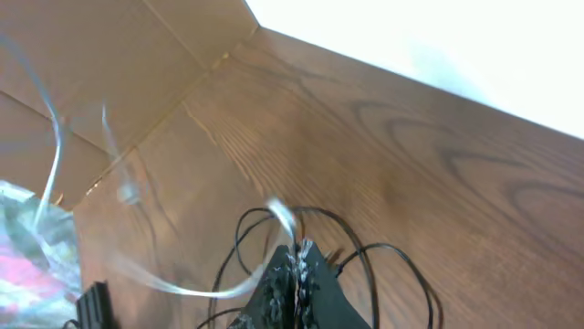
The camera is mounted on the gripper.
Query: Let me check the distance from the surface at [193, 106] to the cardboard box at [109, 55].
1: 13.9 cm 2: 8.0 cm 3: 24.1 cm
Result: 3
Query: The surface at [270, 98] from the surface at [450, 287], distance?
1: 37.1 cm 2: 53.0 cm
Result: 2
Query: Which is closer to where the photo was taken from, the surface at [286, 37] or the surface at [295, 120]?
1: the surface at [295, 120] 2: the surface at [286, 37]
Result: 1
